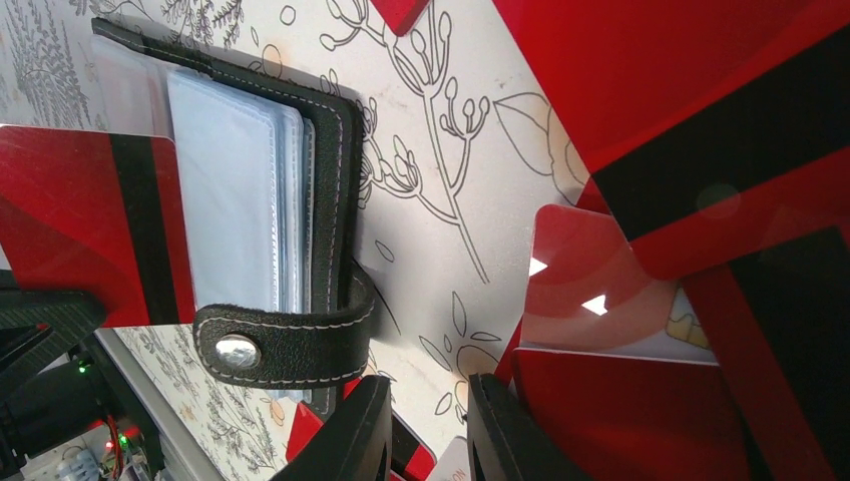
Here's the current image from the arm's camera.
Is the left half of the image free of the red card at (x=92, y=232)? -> No
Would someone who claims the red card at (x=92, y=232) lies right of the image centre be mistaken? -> Yes
